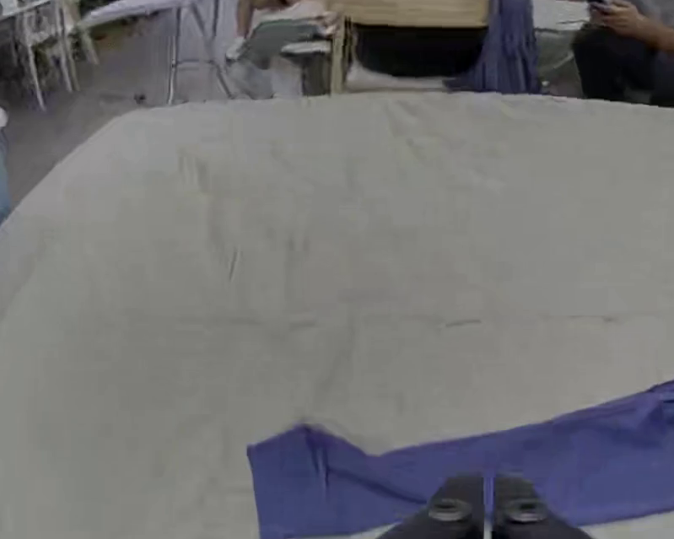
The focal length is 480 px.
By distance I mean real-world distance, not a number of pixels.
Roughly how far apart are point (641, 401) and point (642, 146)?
62.8 centimetres

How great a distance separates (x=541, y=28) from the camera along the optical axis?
1714 millimetres

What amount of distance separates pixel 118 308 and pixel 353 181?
0.372 metres

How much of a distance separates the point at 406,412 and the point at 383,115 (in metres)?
0.667

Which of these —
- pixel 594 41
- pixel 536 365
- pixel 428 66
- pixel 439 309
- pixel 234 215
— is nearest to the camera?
pixel 536 365

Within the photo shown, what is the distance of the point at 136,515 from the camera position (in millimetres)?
352

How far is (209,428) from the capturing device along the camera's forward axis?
41.3 cm

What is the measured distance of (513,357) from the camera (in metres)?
0.429

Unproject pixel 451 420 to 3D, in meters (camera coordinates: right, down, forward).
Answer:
(0.092, 0.129, 0.388)

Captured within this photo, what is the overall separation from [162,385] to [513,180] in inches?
21.77

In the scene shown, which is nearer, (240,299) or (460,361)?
(460,361)

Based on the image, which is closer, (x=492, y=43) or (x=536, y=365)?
(x=536, y=365)

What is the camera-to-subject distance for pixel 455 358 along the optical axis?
438 millimetres

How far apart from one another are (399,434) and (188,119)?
0.846m

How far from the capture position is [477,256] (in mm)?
554

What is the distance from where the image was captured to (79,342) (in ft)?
1.672

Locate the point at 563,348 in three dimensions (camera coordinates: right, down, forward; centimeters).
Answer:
(21.8, 8.0, 42.6)

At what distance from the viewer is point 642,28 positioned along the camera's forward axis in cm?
107.2

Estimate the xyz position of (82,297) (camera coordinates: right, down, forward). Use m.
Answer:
(-0.325, 0.034, 0.568)

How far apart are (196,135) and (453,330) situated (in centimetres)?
68.2

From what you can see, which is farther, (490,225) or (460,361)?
(490,225)

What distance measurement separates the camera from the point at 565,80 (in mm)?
1818

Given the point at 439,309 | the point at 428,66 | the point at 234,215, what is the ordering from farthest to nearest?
1. the point at 428,66
2. the point at 234,215
3. the point at 439,309
